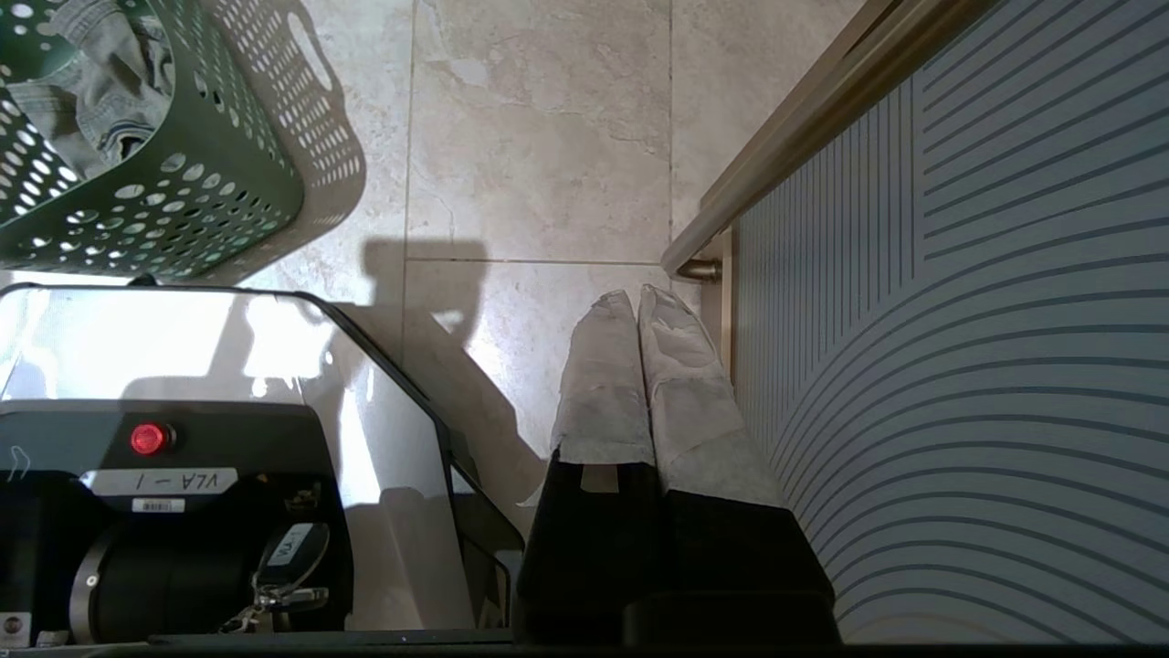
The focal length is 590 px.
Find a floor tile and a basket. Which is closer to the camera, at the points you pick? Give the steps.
Floor tile: at (542, 74), depth: about 74.2 cm
Basket: at (201, 195), depth: about 51.9 cm
Depths: 51.9 < 74.2
Closer to the camera: basket
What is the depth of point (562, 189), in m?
0.73
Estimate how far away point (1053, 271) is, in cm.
21.9
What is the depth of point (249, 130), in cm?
55.4
